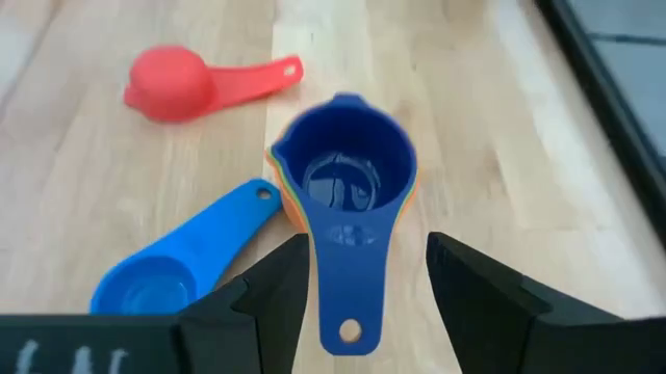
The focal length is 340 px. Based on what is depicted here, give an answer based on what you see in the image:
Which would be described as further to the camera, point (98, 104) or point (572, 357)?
point (98, 104)

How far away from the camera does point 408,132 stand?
0.279 m

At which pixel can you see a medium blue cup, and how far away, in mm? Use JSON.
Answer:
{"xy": [171, 271], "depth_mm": 191}

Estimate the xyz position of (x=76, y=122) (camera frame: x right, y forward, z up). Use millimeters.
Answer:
(-190, 246, 50)

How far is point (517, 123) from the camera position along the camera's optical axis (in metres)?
0.300

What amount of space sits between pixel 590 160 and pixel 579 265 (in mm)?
104

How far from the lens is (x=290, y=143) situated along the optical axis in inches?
7.62

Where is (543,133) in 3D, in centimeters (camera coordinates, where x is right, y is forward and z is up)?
(18.5, 29.8, 5.0)

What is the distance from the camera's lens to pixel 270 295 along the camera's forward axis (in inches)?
2.59

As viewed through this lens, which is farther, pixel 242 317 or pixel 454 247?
pixel 454 247

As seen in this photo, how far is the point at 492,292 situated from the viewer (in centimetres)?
6.9

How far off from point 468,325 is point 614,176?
29.3 centimetres

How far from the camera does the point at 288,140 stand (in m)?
0.190

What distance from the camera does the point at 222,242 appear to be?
7.77 inches

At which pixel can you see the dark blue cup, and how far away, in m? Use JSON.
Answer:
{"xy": [347, 178], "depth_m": 0.228}

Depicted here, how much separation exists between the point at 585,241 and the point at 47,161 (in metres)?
0.388

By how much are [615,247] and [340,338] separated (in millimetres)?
229

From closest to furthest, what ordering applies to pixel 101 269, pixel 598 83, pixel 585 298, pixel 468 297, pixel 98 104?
pixel 468 297 → pixel 101 269 → pixel 585 298 → pixel 98 104 → pixel 598 83

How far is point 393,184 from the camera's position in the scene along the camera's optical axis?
0.205m
